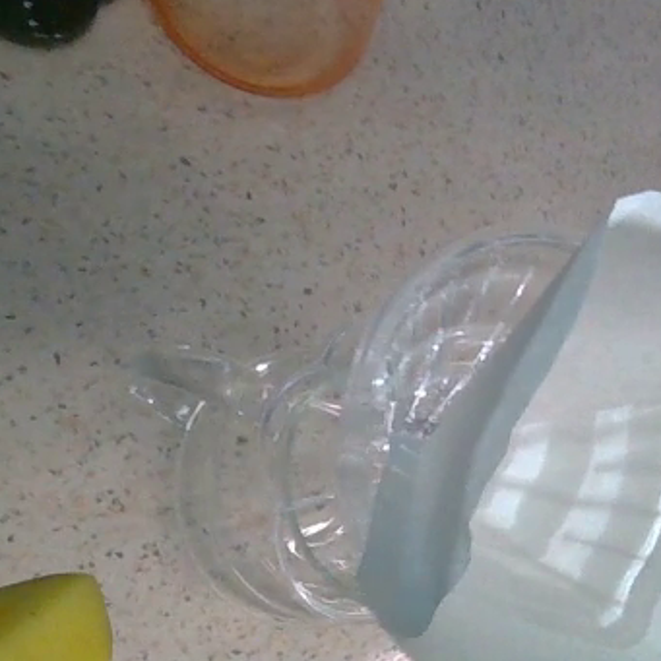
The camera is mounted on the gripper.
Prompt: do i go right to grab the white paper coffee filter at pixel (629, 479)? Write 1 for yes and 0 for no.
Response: 1

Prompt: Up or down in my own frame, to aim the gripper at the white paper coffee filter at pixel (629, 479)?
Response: down

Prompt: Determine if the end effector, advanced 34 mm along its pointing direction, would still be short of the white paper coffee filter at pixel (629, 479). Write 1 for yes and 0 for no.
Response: 1

